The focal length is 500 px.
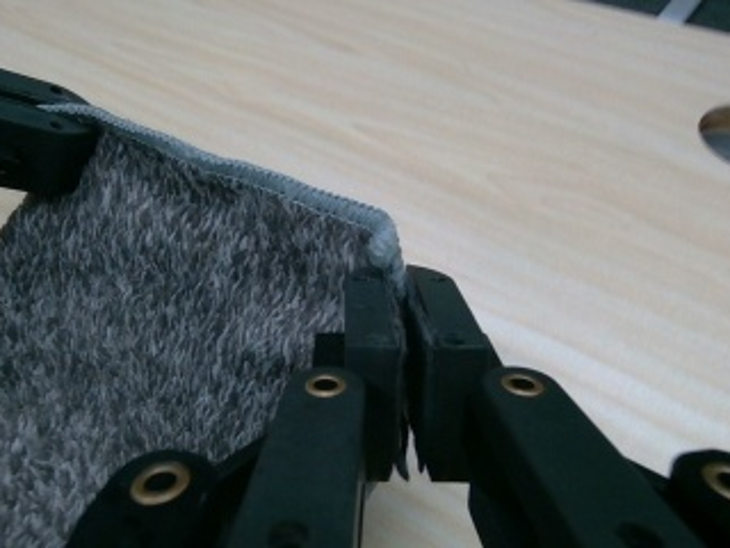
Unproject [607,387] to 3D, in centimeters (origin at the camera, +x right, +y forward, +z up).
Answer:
(8.3, 17.1, -3.9)

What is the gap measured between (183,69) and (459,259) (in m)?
0.204

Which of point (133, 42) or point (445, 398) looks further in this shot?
point (133, 42)

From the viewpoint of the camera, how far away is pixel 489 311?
0.189 m

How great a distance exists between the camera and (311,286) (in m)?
0.097

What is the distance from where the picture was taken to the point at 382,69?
0.280m

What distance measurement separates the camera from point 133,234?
0.118m

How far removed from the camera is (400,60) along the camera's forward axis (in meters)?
0.284

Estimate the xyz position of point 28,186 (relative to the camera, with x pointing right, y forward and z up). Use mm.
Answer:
(-86, 124, 22)

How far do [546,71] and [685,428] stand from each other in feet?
0.641

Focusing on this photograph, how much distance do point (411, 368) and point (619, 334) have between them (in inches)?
5.04

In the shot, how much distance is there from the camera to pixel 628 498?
0.051 meters

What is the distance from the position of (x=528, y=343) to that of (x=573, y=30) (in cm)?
21.5

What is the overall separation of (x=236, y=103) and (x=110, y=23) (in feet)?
0.443

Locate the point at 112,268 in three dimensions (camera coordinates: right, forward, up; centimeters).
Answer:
(-6.2, 12.1, 0.1)

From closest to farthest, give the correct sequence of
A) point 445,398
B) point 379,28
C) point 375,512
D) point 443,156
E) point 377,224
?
point 445,398 → point 377,224 → point 375,512 → point 443,156 → point 379,28

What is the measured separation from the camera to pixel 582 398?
0.555 feet

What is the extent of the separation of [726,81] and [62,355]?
0.326 m

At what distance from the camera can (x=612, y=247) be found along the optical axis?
0.204m

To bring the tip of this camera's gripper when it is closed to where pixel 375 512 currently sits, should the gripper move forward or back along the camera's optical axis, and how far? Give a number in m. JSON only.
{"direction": "forward", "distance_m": 0.039}

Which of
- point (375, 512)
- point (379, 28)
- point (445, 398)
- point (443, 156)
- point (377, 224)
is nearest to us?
point (445, 398)

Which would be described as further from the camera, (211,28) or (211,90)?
(211,28)

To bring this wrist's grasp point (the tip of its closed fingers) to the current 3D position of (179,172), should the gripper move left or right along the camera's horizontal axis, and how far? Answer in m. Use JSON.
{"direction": "left", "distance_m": 0.050}

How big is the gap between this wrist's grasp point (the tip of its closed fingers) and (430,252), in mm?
98

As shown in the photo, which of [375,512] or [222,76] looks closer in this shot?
[375,512]

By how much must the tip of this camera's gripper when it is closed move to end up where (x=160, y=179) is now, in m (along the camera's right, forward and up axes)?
(-0.055, 0.005, 0.029)

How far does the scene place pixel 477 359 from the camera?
7.4 cm
